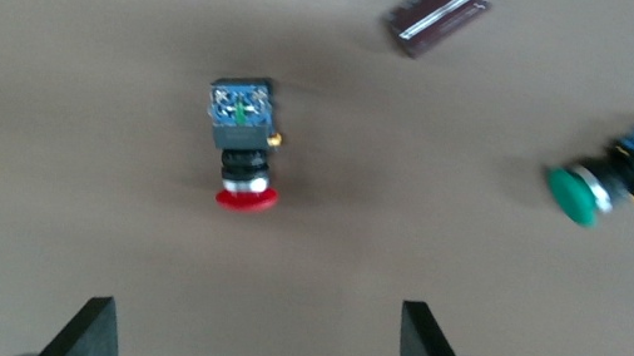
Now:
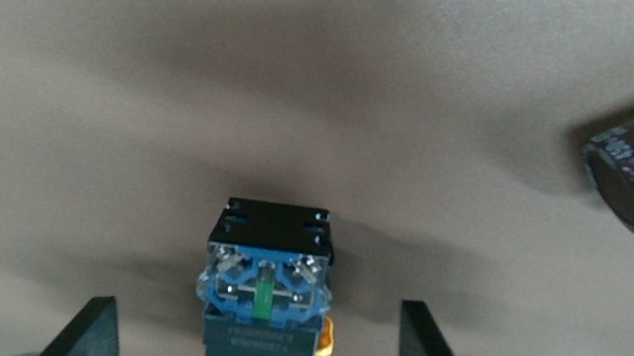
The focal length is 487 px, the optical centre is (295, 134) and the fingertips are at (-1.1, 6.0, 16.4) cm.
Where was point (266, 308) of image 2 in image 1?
[241, 117]
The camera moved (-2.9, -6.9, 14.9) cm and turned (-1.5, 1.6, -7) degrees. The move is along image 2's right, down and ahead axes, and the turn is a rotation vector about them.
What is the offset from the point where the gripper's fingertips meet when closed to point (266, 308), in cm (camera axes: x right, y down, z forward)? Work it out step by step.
In image 1: (241, 117)
Lens distortion: small
With the camera's turn undone = (241, 117) rotated by (1.5, -1.6, 7) degrees = (230, 97)
Disparity in y = 97 - 308 = -211 px
Pixels from centre = 97 - 134 = -37 px
Depth = (focal length × move down - pixels from centre × move ahead) / disparity = (487 × (-6.9) - (-37) × 14.9) / (-211) = (-3360.3 - (-551.3)) / (-211) = -2809 / (-211) = 13.3 cm
Right of the camera = (x - centre x) × depth / focal length = (266 - 295) × 13.3 / 487 = -0.8 cm
Down from the camera = (y - centre y) × depth / focal length = (308 - 134) × 13.3 / 487 = 4.8 cm
From the fingertips = (right, down, depth) - fingertips = (-0.8, 4.8, 13.3) - (-1.1, 6.0, 16.4) = (0.3, -1.2, -3.1) cm
Between the fingers? maybe
